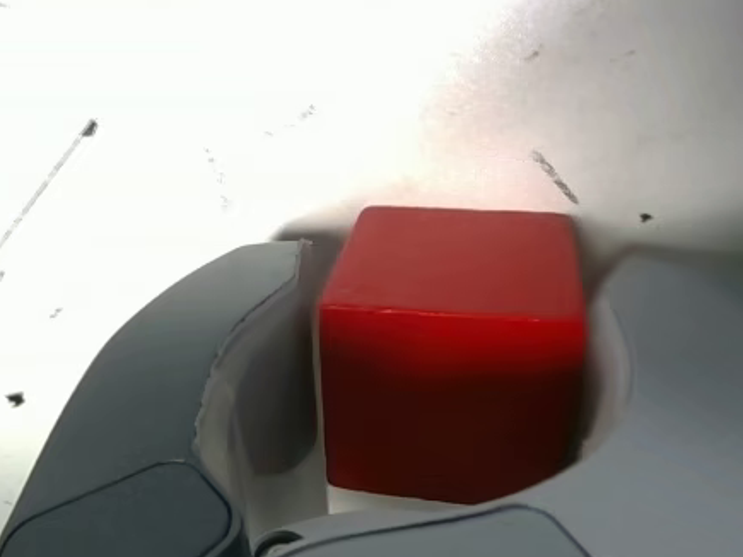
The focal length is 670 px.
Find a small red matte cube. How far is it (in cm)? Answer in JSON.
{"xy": [455, 308], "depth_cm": 10.0}
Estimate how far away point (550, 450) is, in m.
0.11
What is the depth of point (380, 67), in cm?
12.1
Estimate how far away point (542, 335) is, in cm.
9.7
